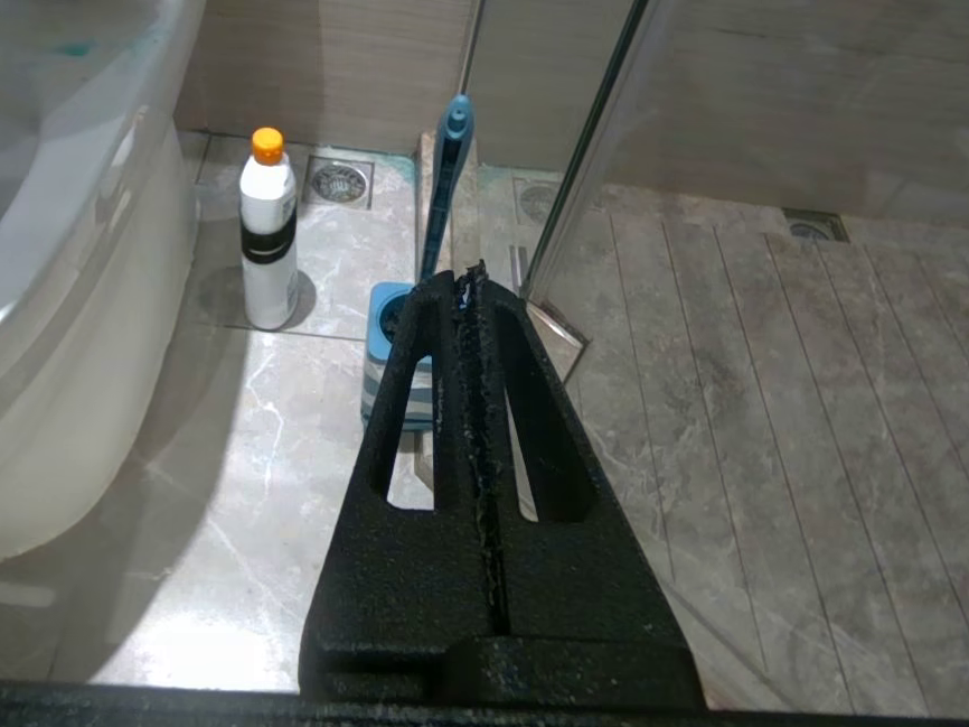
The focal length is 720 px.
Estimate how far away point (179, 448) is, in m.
0.805
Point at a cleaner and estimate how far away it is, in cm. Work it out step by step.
Position in the image: (266, 226)
Edge pixels: (241, 229), (296, 228)
Span in the image = sqrt((296 - 241)^2 + (229 - 228)^2) = 55 px
True span ≈ 6.2 cm
Depth = focal length * true span / span in the image = 720 * 6.2 / 55 = 81.2 cm
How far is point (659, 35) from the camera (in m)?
0.382
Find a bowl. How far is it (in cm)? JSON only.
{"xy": [6, 298], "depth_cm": 43.2}
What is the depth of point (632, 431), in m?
0.837
